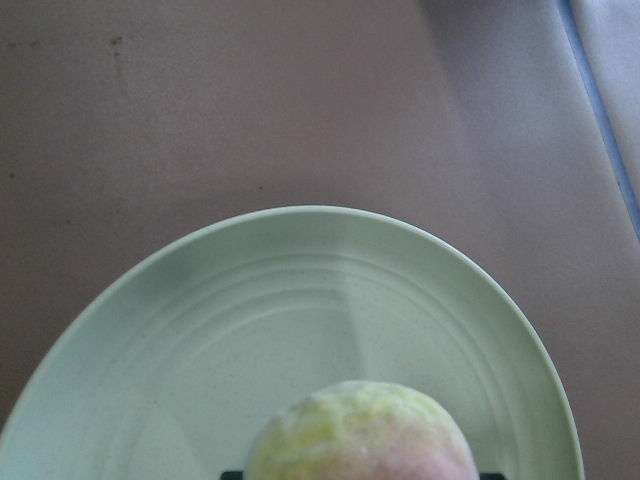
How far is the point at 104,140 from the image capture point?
0.649 ft

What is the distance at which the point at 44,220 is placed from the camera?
18.5cm

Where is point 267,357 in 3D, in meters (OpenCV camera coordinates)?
(-0.023, 0.050, 0.195)

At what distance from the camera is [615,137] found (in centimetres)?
29.2

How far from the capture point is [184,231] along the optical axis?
0.200m

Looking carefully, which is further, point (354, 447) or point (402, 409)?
point (402, 409)

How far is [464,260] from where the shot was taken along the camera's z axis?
0.682 feet

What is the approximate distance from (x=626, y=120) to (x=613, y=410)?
181 mm

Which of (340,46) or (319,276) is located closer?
(319,276)

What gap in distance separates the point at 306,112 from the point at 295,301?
0.311 ft

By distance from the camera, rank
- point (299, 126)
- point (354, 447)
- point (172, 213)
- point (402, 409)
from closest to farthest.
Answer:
point (354, 447) → point (402, 409) → point (172, 213) → point (299, 126)

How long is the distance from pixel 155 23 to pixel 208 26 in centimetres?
2.4

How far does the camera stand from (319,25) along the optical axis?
243 mm

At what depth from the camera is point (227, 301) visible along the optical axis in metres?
0.191

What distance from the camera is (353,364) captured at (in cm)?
20.6

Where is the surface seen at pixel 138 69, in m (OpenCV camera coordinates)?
(-0.082, -0.076, 0.208)

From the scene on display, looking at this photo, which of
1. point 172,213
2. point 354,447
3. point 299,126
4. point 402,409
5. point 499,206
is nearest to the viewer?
point 354,447

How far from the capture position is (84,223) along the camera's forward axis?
18.9cm

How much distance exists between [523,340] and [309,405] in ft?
0.341

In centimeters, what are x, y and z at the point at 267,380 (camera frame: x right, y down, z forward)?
(-2.2, 5.9, 19.3)

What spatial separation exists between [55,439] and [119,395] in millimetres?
24

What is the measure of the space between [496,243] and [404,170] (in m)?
0.064

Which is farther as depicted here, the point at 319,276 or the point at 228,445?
the point at 319,276
